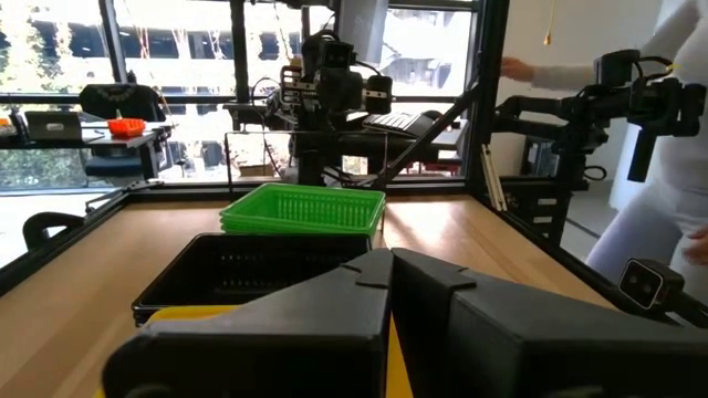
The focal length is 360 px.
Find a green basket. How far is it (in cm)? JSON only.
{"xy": [281, 209], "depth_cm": 60.4}
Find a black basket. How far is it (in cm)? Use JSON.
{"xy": [229, 269], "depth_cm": 42.9}
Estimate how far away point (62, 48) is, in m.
2.261
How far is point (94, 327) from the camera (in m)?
0.391
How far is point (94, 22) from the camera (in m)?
2.250
